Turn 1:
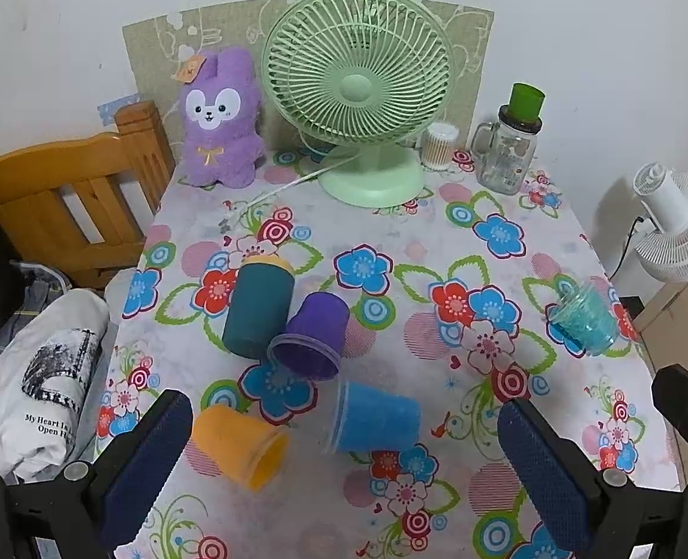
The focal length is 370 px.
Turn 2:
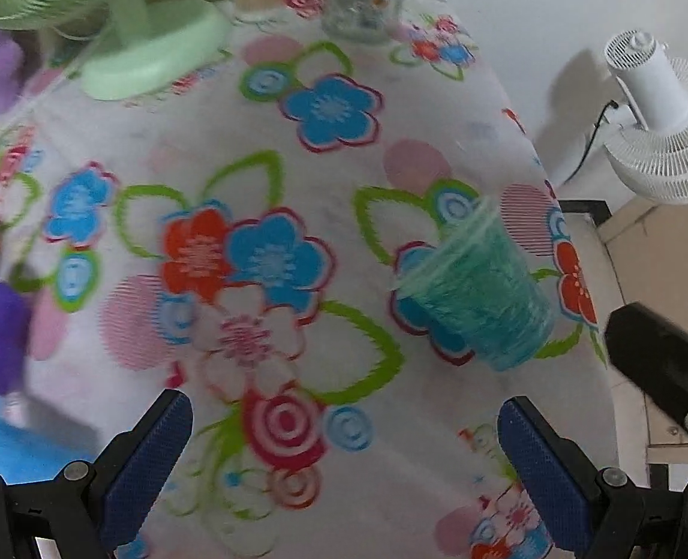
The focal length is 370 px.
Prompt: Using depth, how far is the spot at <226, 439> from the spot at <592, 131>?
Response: Approx. 64.9 centimetres

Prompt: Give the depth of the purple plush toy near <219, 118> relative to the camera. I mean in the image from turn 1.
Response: Approx. 50.2 centimetres

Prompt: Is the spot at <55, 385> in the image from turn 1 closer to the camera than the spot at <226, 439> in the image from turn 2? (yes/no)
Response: No

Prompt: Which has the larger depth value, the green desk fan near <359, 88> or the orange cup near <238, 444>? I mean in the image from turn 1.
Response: The green desk fan

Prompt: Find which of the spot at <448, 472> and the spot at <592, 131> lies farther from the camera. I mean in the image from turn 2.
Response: The spot at <592, 131>

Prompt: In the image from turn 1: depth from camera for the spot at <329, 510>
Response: Approx. 30.4 centimetres

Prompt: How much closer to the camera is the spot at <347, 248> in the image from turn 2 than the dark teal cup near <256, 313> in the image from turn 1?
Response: 13.6 centimetres

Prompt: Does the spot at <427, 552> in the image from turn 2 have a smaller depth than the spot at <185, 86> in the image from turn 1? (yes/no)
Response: Yes

